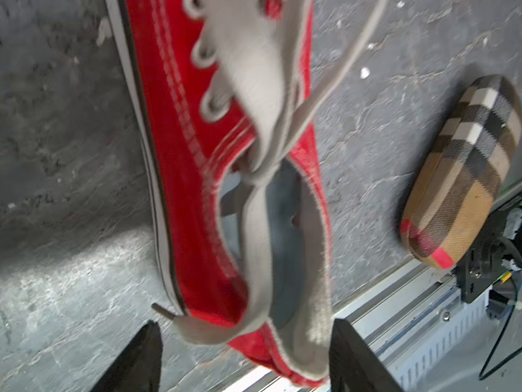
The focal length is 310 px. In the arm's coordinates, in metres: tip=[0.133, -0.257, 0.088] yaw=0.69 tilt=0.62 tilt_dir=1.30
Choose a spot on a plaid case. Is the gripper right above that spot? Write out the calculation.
Plaid case: pixel (456, 188)
Going straight down, the gripper lands at: (172, 254)
Gap right in the picture ≈ 0.207 m
Gap up in the picture ≈ 0.017 m
Picture right, in the arm's axes = (cos(yaw), sin(yaw)) = (cos(0.69), sin(0.69)) = (0.771, 0.637)
Picture up, in the arm's axes = (-sin(yaw), cos(yaw)) = (-0.637, 0.771)
Move = gap right · picture right + gap up · picture up = 0.207 · (0.771, 0.637) + 0.017 · (-0.637, 0.771) = (0.149, 0.145) m
Goal = tip + move = (0.133, -0.257) + (0.149, 0.145) = (0.282, -0.112) m
Length of the move = √(0.149² + 0.145²) = 0.208 m
Lined up (within 0.02 m)? 0.208 ≥ 0.02, so no
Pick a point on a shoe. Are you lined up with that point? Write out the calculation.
Shoe: pixel (183, 61)
Going straight down, the gripper lands at: (172, 254)
Gap right in the picture ≈ -0.010 m, after correcting for the viewing angle (in raw pixels, the point is right of the landing spot)
Gap up in the picture ≈ 0.081 m
Picture right, in the arm's axes = (cos(yaw), sin(yaw)) = (cos(0.69), sin(0.69)) = (0.771, 0.637)
Picture up, in the arm's axes = (-sin(yaw), cos(yaw)) = (-0.637, 0.771)
Move = gap right · picture right + gap up · picture up = -0.010 · (0.771, 0.637) + 0.081 · (-0.637, 0.771) = (-0.059, 0.056) m
Goal = tip + move = (0.133, -0.257) + (-0.059, 0.056) = (0.074, -0.201) m
Length of the move = √((-0.059)² + 0.056²) = 0.081 m
Lined up (within 0.02 m)? 0.081 ≥ 0.02, so no
